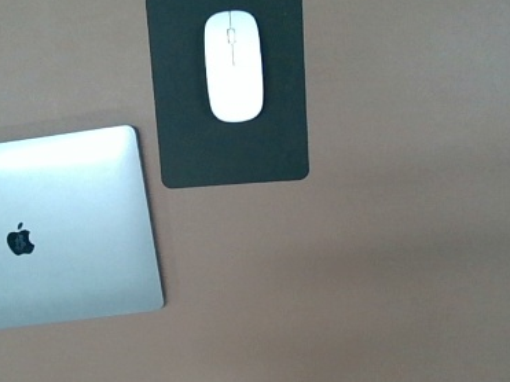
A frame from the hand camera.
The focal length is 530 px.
Longest side of the mouse at pixel (234, 66) — how long, in cm? Answer: 11.4
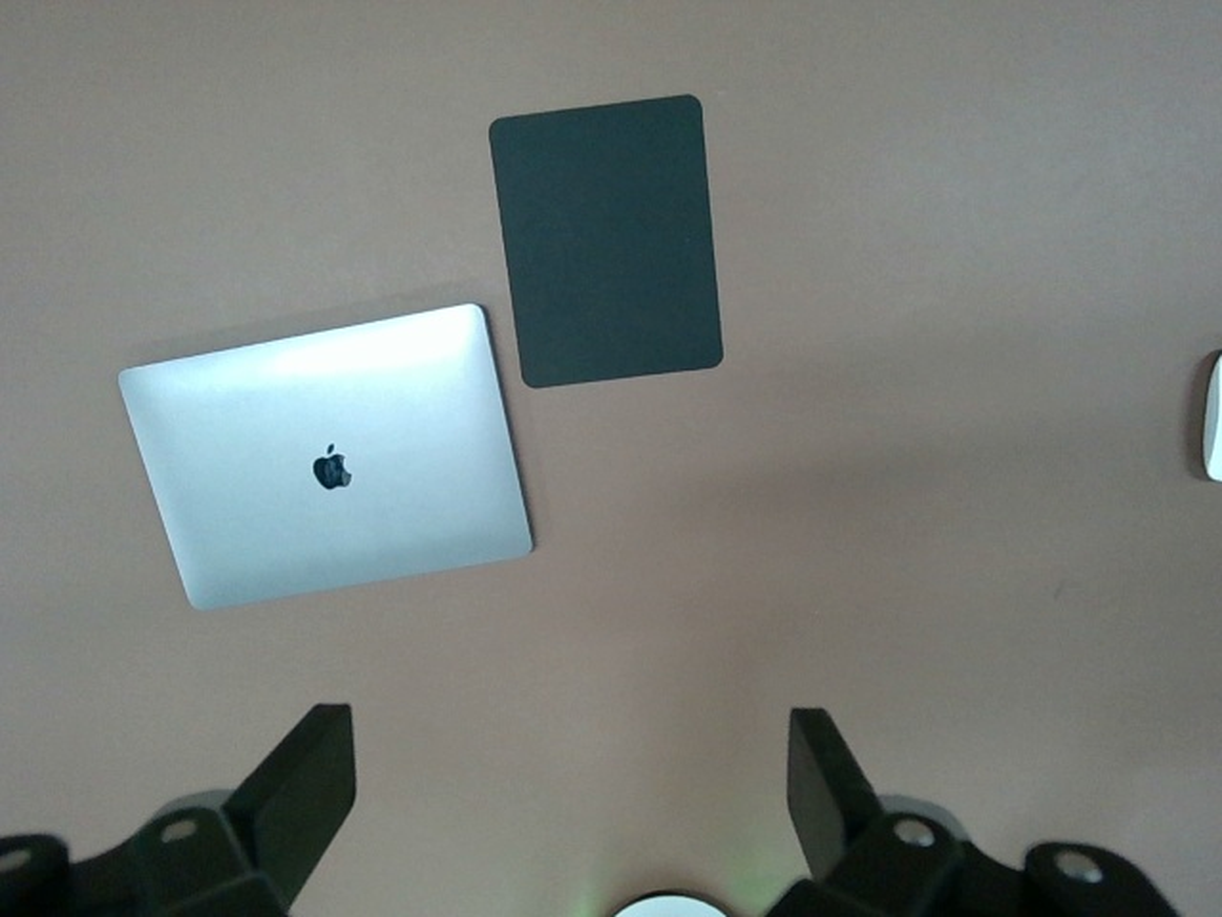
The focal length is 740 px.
Longest side of the silver laptop at pixel (329, 459) — how long, in cm? Answer: 30.5
